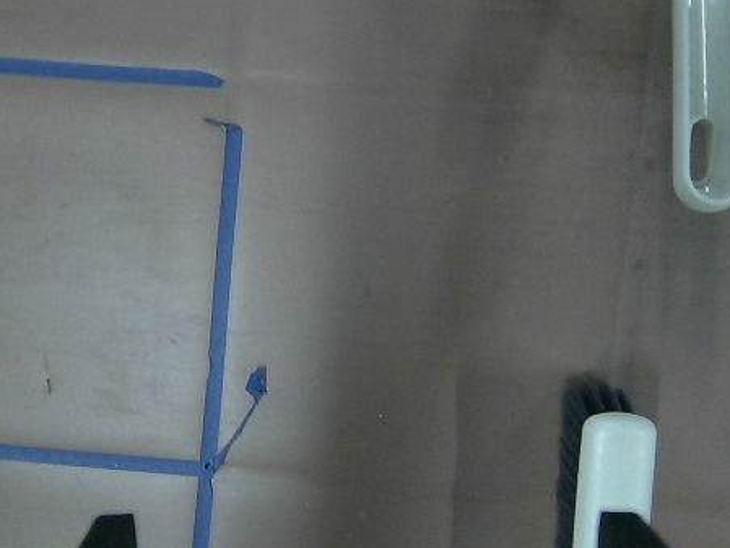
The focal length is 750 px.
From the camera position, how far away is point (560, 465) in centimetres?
46.7

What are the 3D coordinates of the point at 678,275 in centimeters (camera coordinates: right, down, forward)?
(18.5, 0.1, 46.0)

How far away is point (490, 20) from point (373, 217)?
0.13m

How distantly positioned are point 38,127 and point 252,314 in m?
0.17

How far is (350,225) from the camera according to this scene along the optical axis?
0.45m

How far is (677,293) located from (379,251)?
178 millimetres

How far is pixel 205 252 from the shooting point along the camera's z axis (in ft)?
1.48

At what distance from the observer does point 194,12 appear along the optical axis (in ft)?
1.44

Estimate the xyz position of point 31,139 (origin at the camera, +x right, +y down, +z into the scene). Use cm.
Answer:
(-20.1, -8.1, 44.2)

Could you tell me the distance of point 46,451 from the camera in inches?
18.01

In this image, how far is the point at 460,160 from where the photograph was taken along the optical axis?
1.477 ft

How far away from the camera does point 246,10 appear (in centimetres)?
43.9

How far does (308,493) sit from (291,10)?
29.1 cm

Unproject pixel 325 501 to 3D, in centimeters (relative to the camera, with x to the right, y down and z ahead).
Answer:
(-2.4, 14.0, 46.5)

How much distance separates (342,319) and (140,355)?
0.12 metres

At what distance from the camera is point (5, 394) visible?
1.490 feet

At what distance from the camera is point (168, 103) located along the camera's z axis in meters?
0.44

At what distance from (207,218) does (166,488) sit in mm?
169
